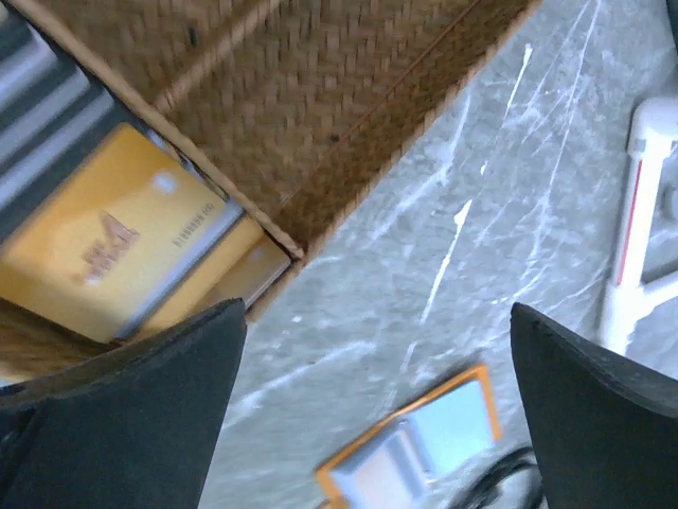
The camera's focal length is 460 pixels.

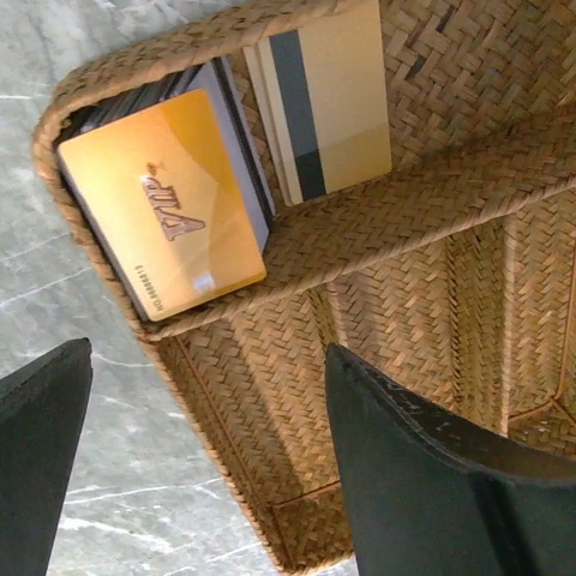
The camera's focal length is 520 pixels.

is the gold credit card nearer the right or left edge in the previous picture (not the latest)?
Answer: left
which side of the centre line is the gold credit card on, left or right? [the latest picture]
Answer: left
